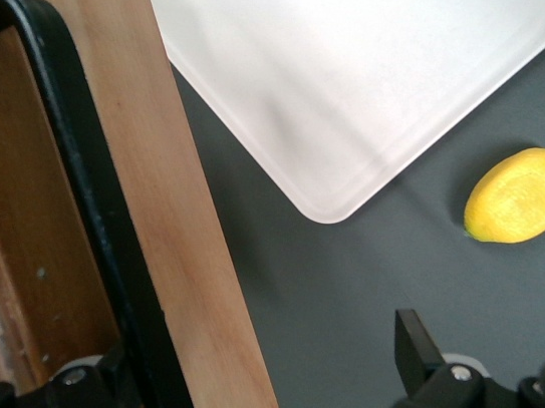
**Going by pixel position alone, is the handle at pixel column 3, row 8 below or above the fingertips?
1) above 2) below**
1

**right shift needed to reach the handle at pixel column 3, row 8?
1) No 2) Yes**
1

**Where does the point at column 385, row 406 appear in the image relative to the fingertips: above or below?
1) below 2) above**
1

